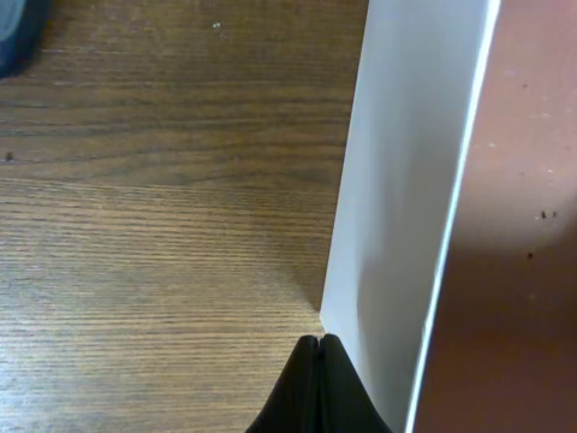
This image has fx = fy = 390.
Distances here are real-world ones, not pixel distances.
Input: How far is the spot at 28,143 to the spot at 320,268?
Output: About 12.0 centimeters.
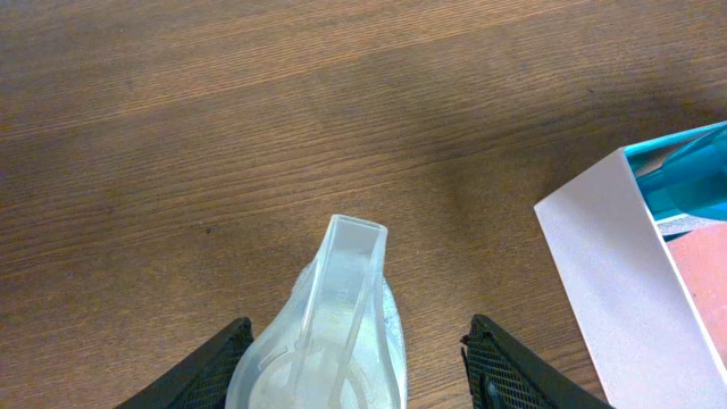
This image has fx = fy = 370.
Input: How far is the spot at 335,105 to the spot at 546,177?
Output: About 15.9 centimeters.
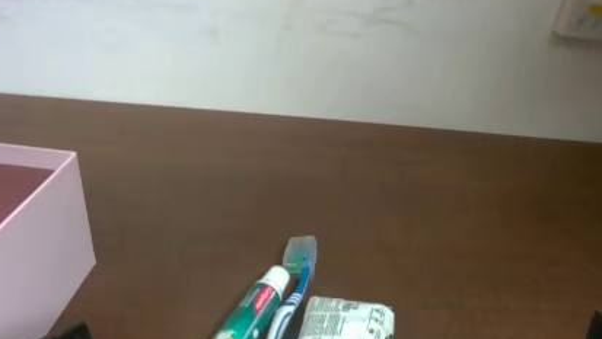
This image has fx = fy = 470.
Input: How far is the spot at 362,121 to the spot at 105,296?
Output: About 40.3 centimeters.
